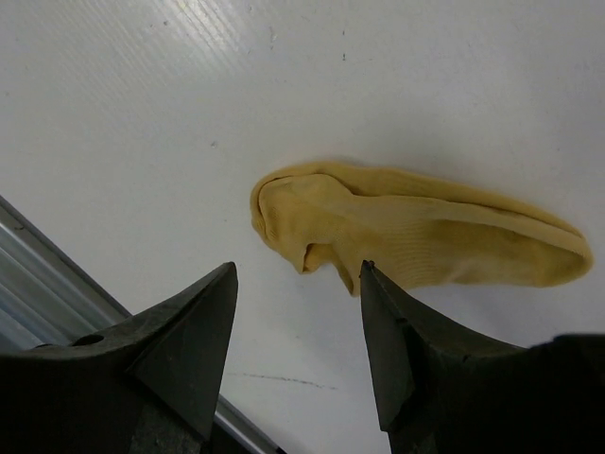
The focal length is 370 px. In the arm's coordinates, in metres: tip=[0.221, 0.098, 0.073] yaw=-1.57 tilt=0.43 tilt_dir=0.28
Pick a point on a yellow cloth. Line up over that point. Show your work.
Yellow cloth: at (429, 231)
Where the gripper would land: (313, 218)
Offset right in the picture ≈ 0.059 m
Offset up in the picture ≈ -0.003 m
Picture right, in the arm's axes = (cos(yaw), sin(yaw)) = (cos(-1.57), sin(-1.57)) = (0.001, -1.000)
Picture up, in the arm's axes = (-sin(yaw), cos(yaw)) = (1.000, 0.001)
Move = offset right · picture right + offset up · picture up = 0.059 · (0.001, -1.000) + (-0.003) · (1.000, 0.001) = (-0.003, -0.059) m
Goal = tip + move = (0.221, 0.098) + (-0.003, -0.059) = (0.218, 0.039) m
Length of the move = √((-0.003)² + (-0.059)²) = 0.059 m
Lined up to begin with (within 0.02 m)? 0.059 ≥ 0.02, so no
